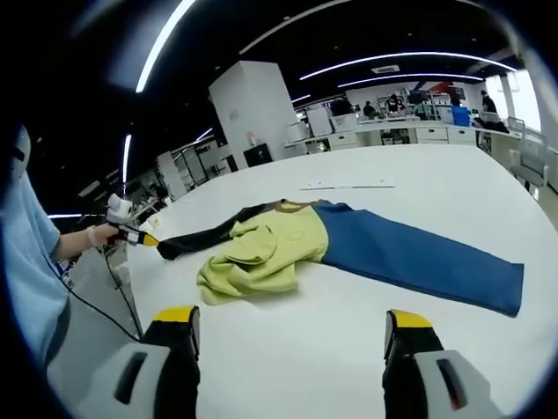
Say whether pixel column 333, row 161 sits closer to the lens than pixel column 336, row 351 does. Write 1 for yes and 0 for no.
0
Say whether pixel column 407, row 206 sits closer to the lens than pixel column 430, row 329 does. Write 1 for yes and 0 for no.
0
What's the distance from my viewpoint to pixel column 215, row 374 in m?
0.137
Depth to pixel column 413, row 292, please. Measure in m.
0.149
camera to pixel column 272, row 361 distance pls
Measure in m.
0.143
